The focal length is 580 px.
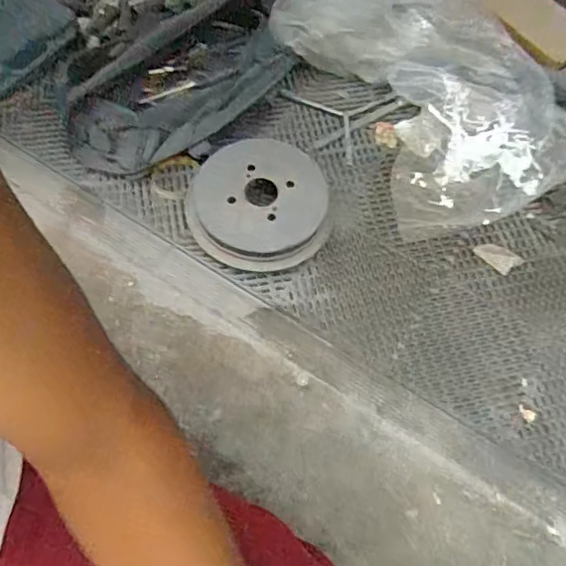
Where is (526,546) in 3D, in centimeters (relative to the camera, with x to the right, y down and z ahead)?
(33.2, 35.9, 80.8)

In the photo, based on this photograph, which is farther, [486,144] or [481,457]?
[486,144]

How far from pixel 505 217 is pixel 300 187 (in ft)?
1.182

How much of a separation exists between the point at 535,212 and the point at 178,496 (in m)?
0.862

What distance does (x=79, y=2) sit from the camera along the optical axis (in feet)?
3.687

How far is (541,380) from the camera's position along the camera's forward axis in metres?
0.888

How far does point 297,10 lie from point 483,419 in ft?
2.514

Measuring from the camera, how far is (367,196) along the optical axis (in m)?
1.014

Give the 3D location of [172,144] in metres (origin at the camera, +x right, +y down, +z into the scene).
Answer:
(-0.192, -0.239, 0.982)

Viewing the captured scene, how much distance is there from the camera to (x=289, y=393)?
87.1 cm

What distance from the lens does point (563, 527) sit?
2.679 ft

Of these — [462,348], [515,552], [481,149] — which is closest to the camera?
[515,552]

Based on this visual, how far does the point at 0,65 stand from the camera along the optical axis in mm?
988

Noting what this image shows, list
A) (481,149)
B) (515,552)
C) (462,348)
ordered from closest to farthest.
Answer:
(515,552)
(462,348)
(481,149)

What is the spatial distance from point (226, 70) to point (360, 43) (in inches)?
9.82

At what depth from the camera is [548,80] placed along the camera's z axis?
1.054m

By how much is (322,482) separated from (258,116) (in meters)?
0.634

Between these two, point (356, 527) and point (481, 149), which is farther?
point (481, 149)

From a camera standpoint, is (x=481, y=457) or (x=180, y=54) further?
(x=180, y=54)

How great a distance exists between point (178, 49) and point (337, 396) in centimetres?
70.0

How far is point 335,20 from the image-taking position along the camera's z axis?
101.1 centimetres

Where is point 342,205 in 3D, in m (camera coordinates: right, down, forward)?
(0.102, -0.136, 1.001)

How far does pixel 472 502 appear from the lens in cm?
82.6
